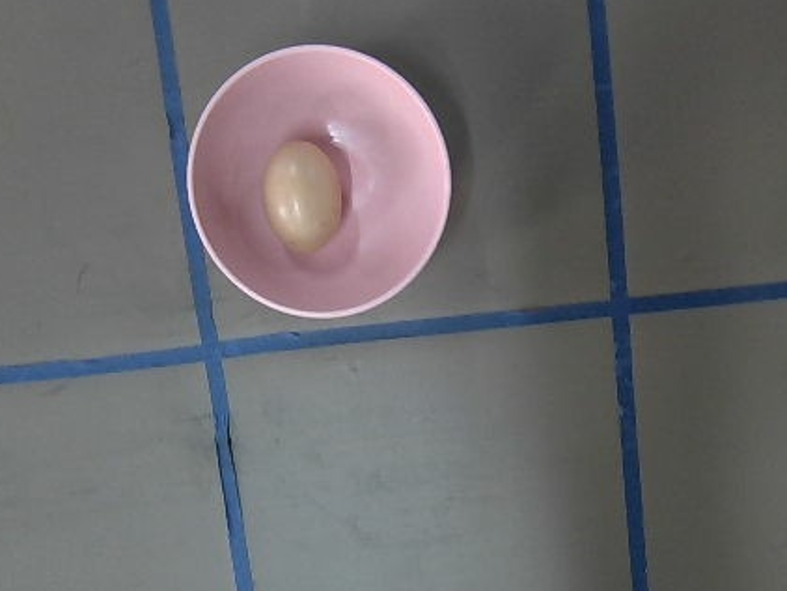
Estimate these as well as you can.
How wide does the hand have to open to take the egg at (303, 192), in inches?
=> roughly 1.6 in
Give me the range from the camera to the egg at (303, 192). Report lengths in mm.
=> Its depth is about 466 mm.
